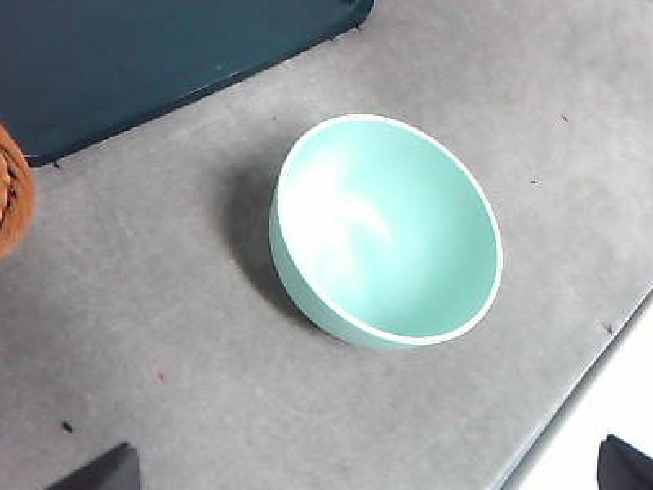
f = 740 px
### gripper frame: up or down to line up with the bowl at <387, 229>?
down

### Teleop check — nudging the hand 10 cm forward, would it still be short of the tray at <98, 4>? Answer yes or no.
Yes.

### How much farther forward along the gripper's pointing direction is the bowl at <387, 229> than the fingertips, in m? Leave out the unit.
0.297

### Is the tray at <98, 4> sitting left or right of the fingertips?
left

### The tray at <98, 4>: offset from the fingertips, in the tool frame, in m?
left by 0.142, then up by 0.071, then forward by 0.307

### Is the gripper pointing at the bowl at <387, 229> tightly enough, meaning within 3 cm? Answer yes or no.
No.

